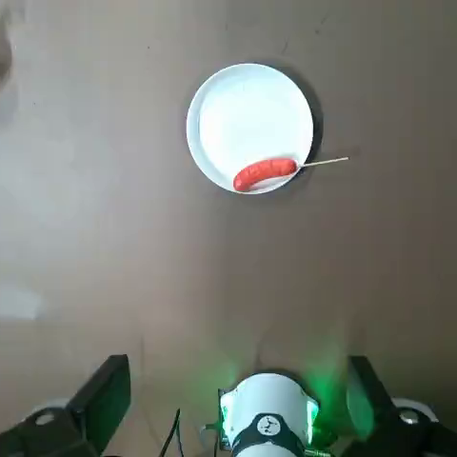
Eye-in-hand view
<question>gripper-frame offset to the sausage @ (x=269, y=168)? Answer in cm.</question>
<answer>Right: 2.0 centimeters, up: 9.9 centimeters, forward: 39.8 centimeters</answer>
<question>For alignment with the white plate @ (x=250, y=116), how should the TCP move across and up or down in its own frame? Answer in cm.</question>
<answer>Left: 0.8 centimeters, up: 17.5 centimeters</answer>
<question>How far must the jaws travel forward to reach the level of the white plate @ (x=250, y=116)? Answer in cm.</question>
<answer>40.8 centimeters</answer>
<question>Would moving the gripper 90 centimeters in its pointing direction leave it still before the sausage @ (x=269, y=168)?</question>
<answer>No</answer>
